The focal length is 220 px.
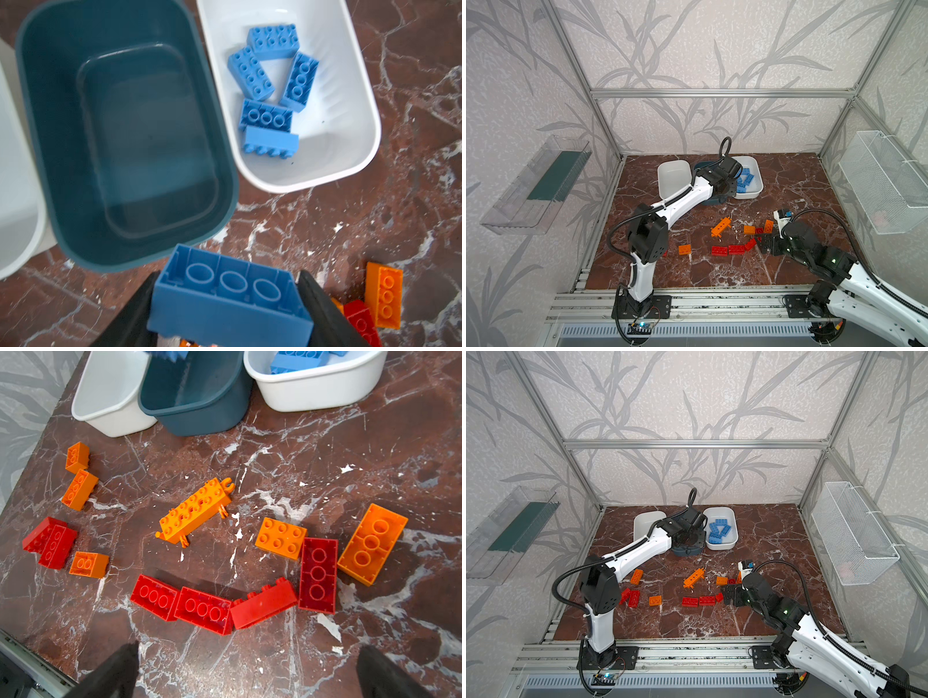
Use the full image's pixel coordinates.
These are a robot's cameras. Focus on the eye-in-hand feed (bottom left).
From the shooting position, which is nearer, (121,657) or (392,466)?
(121,657)

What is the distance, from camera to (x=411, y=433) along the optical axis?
0.230 metres

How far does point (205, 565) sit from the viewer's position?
11.12 inches

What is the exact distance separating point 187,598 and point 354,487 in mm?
216

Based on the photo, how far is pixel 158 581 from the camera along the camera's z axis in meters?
0.281

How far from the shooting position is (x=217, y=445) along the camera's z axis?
33.8cm

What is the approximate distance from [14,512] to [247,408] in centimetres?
54.8

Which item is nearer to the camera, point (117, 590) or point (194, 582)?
point (194, 582)

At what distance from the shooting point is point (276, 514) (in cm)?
26.5

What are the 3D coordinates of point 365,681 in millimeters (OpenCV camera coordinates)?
(53, 57, 84)

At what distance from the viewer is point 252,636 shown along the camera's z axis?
0.764ft

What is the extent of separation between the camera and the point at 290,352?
307 mm

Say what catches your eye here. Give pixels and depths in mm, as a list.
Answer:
- shorter orange brick (280, 537): 233 mm

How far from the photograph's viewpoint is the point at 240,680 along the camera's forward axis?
0.736ft

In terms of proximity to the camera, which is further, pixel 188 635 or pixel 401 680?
pixel 188 635

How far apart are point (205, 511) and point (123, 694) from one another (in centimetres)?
21.4

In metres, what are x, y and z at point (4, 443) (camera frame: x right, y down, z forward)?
(-0.563, -0.191, 0.599)

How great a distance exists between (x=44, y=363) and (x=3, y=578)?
21.30 inches
